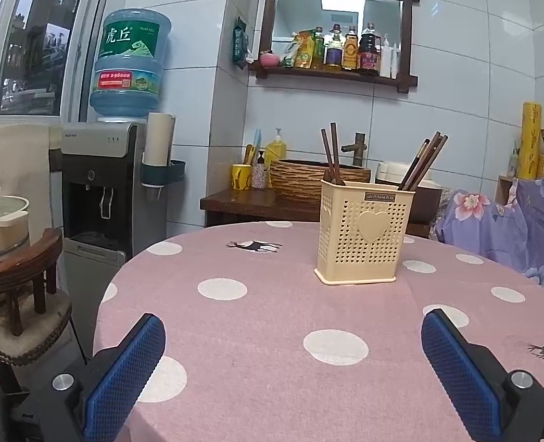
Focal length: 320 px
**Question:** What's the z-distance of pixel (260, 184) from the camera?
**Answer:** Approximately 136.1 cm

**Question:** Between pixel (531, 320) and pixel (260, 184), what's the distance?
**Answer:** Approximately 114.9 cm

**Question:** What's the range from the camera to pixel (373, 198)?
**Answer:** Approximately 44.8 cm

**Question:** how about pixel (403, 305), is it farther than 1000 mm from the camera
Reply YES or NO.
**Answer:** NO

